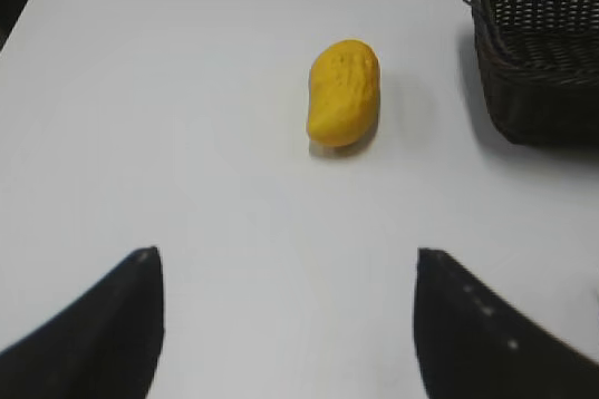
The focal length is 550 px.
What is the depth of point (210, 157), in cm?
46.9
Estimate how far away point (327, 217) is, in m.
0.423
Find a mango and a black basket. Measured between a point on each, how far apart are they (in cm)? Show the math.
Mango: at (343, 93), depth ≈ 44.2 cm
Black basket: at (554, 35), depth ≈ 53.6 cm
Gap in the image plane ≈ 22.6 cm
Depth gap = 53.6 - 44.2 = 9.4 cm
Straight-line distance = √(gap in the image plane² + depth gap²) = √(22.6² + 9.4²) = 24.5 cm
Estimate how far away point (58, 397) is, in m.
0.068
